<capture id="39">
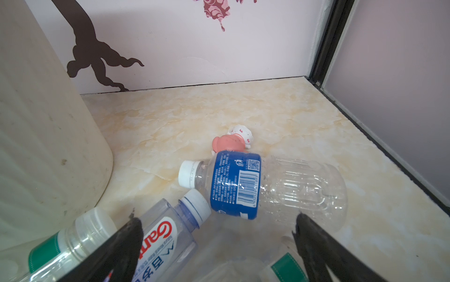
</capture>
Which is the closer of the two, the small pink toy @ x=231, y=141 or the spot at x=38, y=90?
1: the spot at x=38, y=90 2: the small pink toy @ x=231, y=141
1
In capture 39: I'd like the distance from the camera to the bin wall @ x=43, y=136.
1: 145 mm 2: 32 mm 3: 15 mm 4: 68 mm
1
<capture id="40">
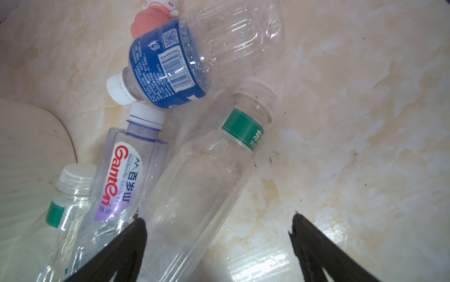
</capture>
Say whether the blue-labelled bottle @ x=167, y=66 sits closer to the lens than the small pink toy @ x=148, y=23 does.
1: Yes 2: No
1
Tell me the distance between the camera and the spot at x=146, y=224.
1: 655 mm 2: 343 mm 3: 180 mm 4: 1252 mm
3
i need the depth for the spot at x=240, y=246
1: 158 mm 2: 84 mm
1
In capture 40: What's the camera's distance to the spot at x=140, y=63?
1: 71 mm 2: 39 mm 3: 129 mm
3
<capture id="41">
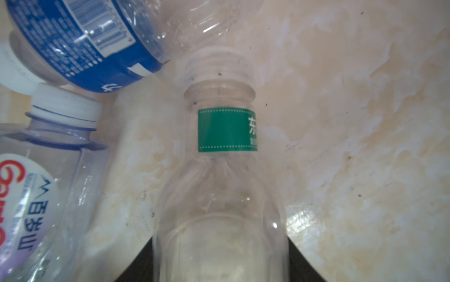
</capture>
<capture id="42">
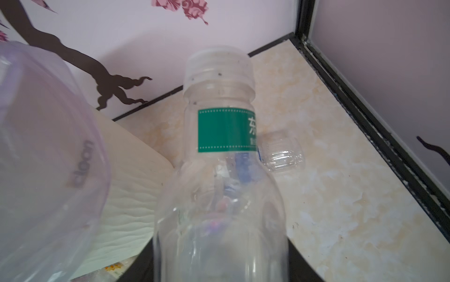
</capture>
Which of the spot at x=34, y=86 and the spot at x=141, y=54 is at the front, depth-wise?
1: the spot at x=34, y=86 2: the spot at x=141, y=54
1
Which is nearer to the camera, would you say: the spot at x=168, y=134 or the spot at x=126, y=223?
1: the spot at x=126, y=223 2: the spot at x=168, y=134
1
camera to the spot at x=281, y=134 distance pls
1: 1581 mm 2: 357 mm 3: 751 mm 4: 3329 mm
2
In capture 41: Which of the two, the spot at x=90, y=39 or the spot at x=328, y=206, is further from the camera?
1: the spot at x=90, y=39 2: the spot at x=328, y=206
2
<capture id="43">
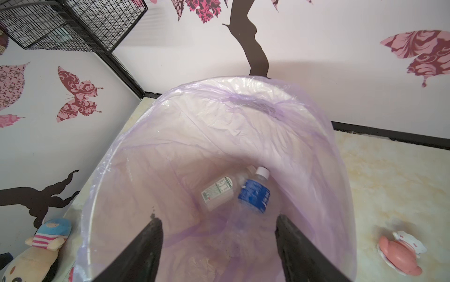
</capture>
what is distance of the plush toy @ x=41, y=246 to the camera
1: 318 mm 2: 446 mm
2
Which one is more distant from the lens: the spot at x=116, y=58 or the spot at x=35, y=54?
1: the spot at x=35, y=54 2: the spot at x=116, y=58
2
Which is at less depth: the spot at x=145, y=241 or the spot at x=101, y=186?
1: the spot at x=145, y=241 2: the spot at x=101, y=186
1
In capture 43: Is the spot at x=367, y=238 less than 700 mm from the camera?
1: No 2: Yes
2
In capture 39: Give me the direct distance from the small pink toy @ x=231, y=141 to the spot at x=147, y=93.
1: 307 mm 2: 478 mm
1
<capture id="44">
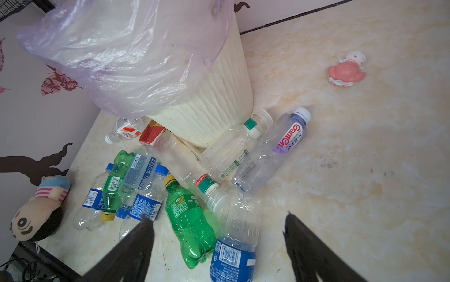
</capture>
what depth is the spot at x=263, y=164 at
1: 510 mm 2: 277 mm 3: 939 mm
2
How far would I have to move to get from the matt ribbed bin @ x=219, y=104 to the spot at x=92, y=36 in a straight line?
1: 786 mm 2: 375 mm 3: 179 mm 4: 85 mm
3
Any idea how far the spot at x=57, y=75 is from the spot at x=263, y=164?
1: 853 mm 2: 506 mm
1
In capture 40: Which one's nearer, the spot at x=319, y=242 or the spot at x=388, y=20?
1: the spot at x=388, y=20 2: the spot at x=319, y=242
2
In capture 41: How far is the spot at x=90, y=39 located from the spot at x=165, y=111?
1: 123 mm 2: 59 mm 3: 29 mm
2
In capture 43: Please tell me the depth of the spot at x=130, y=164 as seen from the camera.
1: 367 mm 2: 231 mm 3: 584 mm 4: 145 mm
2
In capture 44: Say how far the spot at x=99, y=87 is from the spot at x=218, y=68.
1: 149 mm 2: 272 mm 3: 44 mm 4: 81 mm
1
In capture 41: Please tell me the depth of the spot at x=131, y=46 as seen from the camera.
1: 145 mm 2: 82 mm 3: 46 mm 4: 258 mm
2
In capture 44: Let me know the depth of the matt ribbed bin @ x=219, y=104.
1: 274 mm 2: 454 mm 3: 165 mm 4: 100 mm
1
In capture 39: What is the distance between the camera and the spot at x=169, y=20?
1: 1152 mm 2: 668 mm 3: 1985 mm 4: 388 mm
4
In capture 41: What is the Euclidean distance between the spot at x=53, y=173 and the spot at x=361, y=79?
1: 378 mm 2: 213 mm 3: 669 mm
2
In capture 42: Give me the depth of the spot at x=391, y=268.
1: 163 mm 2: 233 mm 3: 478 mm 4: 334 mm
2
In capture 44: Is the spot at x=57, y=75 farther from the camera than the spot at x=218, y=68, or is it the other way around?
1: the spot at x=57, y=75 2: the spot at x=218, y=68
1
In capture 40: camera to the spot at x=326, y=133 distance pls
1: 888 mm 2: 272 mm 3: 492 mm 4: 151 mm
4
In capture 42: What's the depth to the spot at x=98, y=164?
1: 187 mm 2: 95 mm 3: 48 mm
1
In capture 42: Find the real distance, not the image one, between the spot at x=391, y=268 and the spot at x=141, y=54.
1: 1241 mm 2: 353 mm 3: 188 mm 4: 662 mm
4
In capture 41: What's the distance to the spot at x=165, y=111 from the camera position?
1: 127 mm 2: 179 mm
1
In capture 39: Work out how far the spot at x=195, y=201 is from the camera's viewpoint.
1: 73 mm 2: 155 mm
2
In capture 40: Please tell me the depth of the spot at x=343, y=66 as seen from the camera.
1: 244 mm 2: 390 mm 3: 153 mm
3
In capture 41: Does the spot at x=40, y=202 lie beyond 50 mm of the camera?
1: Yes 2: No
1
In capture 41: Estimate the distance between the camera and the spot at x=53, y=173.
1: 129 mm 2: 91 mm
2
